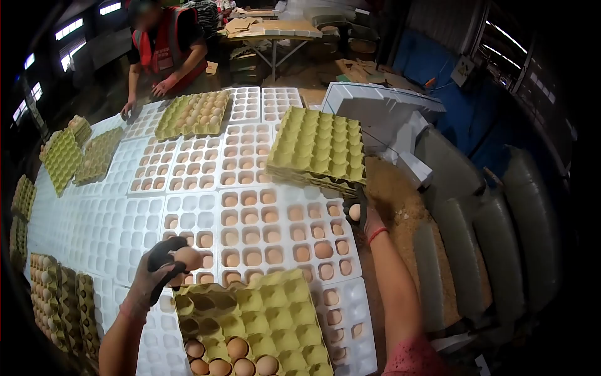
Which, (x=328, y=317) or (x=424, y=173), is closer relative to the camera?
(x=328, y=317)

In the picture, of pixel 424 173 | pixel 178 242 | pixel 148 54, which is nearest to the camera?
pixel 178 242

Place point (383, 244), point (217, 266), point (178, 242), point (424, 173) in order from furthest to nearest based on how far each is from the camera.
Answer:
point (424, 173) → point (217, 266) → point (383, 244) → point (178, 242)

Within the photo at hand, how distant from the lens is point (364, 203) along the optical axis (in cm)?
45.0

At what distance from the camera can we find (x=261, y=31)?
1854 mm

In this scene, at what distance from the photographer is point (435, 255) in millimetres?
891

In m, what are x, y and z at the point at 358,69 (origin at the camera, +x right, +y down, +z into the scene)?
(1.001, -1.736, 2.401)

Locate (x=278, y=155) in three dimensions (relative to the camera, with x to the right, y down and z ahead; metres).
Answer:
(-0.038, -0.083, 0.534)

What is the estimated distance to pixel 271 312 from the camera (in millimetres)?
327

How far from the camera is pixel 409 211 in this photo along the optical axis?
127.2cm

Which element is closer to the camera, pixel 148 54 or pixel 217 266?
pixel 217 266

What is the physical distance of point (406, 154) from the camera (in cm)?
134.5

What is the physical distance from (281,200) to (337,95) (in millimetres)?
818

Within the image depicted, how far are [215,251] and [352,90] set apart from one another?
111.5 centimetres

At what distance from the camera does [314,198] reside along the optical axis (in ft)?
1.814

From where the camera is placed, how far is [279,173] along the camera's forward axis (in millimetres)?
543

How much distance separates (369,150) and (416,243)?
923mm

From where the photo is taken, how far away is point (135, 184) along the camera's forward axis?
52.4 centimetres

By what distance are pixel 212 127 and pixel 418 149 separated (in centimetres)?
158.8

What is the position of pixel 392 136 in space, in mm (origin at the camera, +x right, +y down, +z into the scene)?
(933, -449, 1580)

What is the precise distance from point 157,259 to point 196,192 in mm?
320

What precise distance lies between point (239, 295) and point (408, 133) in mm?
1697
